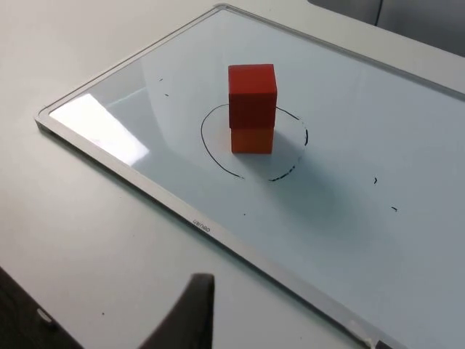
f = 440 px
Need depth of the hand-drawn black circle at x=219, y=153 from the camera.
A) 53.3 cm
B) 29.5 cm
A)
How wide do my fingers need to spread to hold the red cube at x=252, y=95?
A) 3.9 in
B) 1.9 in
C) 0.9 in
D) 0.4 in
B)
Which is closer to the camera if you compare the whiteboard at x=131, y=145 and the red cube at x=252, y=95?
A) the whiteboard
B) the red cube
B)
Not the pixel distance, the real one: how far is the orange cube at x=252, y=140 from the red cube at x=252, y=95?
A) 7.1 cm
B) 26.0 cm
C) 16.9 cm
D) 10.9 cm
A)
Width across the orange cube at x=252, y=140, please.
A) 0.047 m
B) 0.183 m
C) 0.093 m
A)
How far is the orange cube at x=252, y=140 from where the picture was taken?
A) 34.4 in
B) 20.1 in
B)
